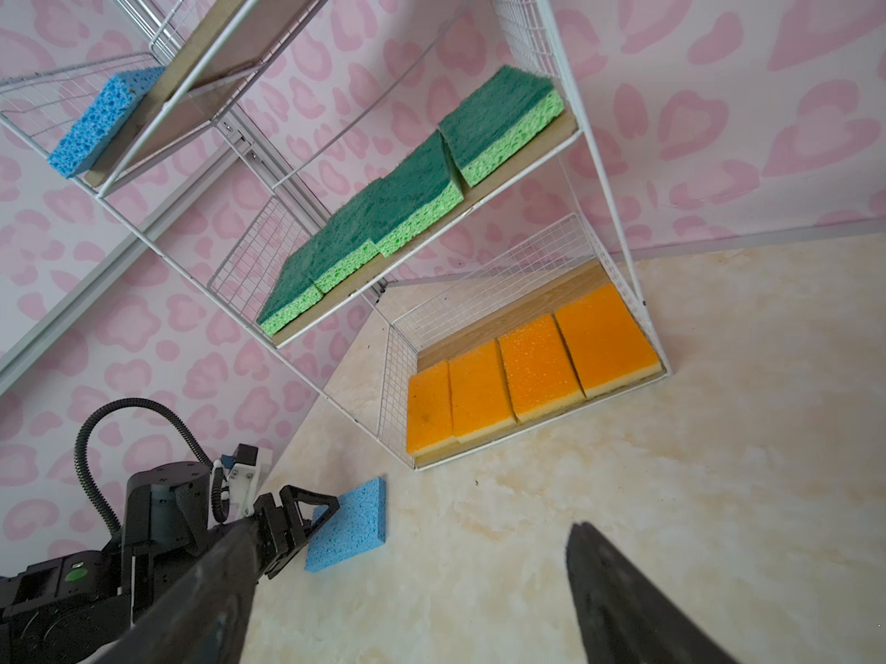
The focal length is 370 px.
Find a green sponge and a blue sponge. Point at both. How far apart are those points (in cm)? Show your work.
Green sponge: pixel (514, 104), depth ≈ 23.7 cm
Blue sponge: pixel (93, 130), depth ≈ 22.5 cm
Gap across the image ≈ 25.9 cm
Depth gap = 23.7 - 22.5 = 1.2 cm
Straight-line distance = √(gap across the image² + depth gap²) = √(25.9² + 1.2²) = 25.9 cm
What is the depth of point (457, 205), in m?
0.264
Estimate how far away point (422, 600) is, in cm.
37.2
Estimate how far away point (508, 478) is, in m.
0.394
